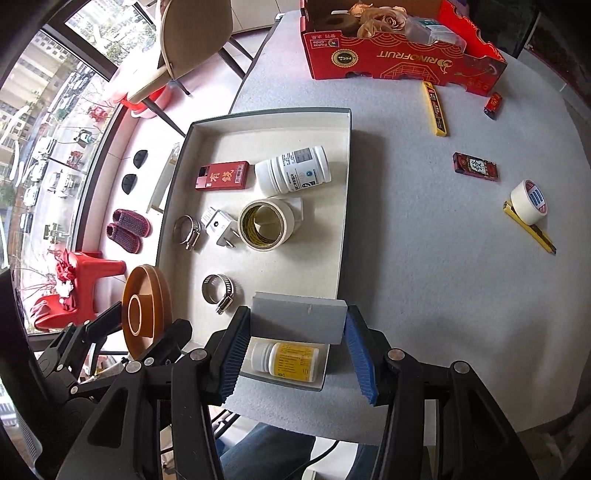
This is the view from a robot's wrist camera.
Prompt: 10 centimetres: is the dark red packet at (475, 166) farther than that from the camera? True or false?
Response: True

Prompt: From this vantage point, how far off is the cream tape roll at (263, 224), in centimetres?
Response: 24.0 centimetres

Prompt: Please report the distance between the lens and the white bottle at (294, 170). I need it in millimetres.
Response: 201 millimetres

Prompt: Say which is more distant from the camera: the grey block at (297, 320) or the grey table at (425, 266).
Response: The grey table

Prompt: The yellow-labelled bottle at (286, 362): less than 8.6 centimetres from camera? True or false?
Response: False

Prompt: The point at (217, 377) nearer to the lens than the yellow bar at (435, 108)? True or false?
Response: True

